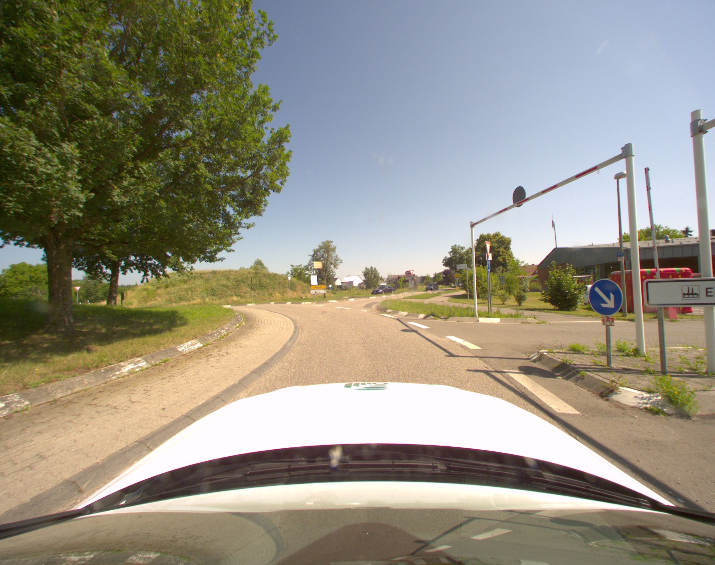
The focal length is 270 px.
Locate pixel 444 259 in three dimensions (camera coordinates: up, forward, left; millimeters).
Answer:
(4060, 51884, -15883)

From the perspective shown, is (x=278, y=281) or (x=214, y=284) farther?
(x=278, y=281)

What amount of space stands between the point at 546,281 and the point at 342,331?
42.4 ft

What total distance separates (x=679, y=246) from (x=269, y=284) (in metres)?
43.2

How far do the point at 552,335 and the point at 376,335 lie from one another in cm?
491

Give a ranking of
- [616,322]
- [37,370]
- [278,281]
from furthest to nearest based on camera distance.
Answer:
[278,281] → [616,322] → [37,370]

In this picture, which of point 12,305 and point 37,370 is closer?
point 37,370

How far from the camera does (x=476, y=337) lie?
724 cm

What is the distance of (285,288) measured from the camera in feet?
128

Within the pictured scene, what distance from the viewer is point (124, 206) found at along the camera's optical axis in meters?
4.07

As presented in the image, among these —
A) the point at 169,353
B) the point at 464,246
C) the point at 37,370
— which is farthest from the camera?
the point at 464,246

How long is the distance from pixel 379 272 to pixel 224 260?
53728 millimetres

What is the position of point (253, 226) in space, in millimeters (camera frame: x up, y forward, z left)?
(1465, 7232, 2953)

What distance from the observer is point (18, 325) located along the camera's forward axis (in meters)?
6.16

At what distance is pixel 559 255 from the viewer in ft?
149

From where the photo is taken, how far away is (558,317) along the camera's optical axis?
450 inches

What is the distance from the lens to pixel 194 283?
36.0 metres

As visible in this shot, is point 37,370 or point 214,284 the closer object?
point 37,370

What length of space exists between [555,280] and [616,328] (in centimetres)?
751

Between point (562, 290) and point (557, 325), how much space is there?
651 centimetres

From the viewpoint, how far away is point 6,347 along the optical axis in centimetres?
525

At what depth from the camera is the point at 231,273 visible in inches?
1505

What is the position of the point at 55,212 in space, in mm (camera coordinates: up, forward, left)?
(888, 3499, 4012)
